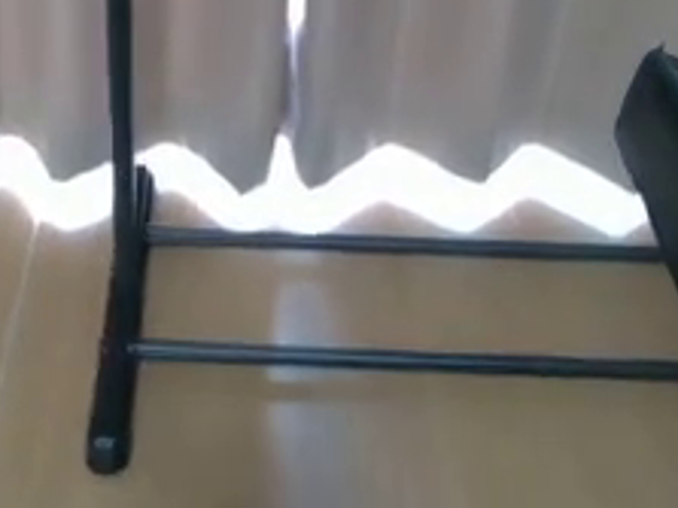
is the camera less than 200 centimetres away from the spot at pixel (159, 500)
yes
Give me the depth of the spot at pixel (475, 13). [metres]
1.040 metres
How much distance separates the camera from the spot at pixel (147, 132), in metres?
1.137 metres
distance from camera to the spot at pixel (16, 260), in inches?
41.1 inches
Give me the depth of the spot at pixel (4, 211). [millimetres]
1095 millimetres
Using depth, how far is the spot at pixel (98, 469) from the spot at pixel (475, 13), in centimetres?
58.7 centimetres
